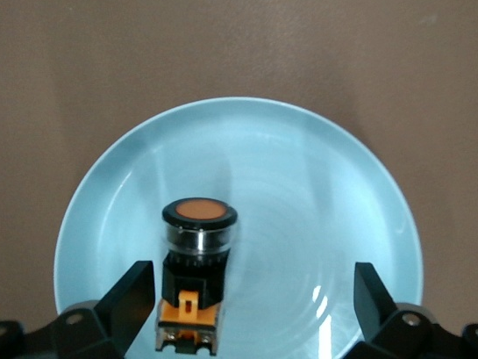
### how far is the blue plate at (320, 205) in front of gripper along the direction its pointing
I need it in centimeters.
2.5

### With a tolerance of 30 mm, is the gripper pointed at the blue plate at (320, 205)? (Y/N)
N

